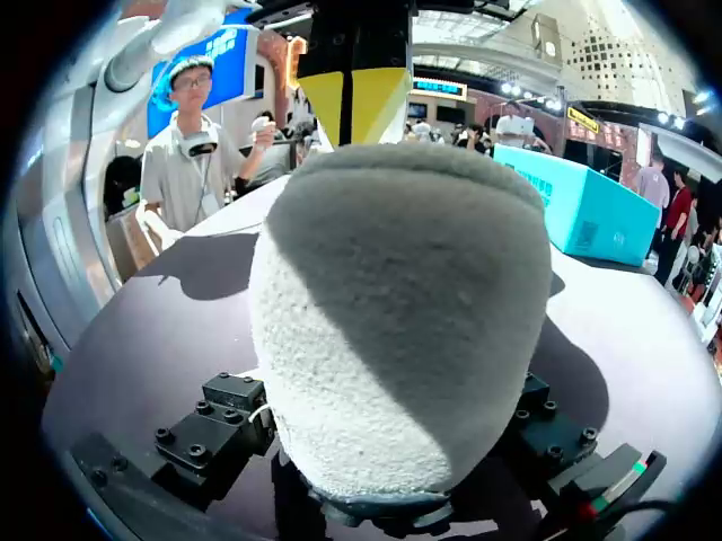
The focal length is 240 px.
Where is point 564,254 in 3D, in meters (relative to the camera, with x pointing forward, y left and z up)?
(0.285, -0.292, 0.036)

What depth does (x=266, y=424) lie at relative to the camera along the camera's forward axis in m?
0.066

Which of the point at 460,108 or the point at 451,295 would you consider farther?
the point at 460,108

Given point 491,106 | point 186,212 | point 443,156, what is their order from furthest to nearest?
point 491,106
point 186,212
point 443,156

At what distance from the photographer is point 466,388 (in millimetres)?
41

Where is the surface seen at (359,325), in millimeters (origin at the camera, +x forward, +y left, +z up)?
(41, 3, -8)

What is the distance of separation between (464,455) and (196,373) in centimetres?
16.4

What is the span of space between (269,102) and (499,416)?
183.17 inches

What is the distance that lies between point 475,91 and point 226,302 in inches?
258.95

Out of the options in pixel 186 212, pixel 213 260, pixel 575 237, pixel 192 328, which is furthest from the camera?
pixel 186 212

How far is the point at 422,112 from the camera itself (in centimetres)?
447.0

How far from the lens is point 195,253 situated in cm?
26.2

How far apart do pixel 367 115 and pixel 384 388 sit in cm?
8.4

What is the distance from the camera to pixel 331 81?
65 mm

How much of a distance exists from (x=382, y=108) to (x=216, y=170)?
109.0 centimetres

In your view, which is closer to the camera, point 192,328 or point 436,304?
point 436,304

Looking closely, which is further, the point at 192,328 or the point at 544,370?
the point at 192,328

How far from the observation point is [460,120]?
4.564m

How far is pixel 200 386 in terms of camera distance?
11.1 centimetres

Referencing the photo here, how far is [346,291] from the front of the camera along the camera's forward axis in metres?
0.041

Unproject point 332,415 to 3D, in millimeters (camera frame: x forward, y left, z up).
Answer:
(45, 10, -30)

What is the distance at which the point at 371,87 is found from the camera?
6.5 cm

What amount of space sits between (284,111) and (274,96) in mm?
375
